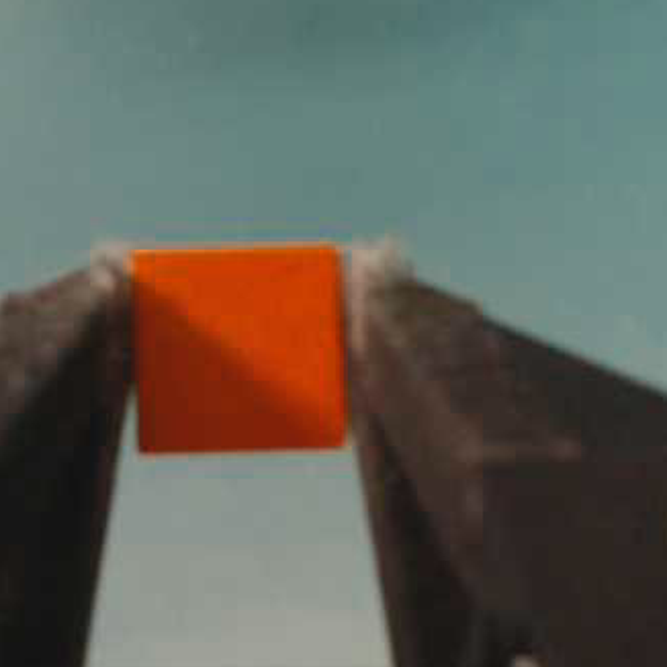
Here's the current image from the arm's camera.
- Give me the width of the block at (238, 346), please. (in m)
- approx. 0.024 metres
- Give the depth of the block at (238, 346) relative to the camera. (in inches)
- approx. 6.0 inches
